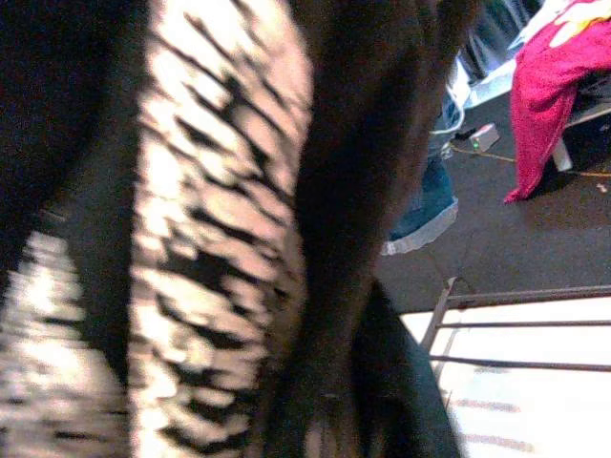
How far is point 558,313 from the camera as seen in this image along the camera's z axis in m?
0.881

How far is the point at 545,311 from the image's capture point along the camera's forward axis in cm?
89.8

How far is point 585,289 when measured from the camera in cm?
88.5

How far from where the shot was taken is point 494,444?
2.629ft
